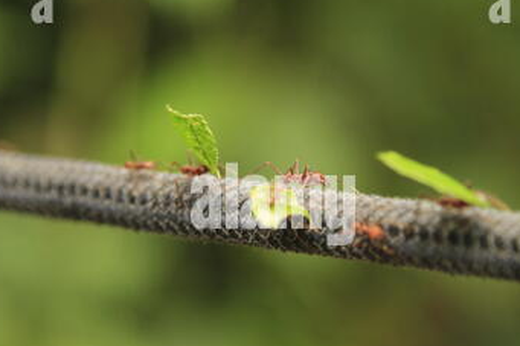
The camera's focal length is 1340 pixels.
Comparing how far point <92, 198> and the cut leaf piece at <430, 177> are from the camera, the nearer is the cut leaf piece at <430, 177>.
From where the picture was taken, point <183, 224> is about 21.1cm away.
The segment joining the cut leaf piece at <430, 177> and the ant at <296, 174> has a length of 3.0cm.
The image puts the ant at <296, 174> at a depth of 20.9cm.
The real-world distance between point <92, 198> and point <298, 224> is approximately 4.4cm.
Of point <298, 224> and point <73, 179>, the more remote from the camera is point <73, 179>.
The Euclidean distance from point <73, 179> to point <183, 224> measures 2.8cm.
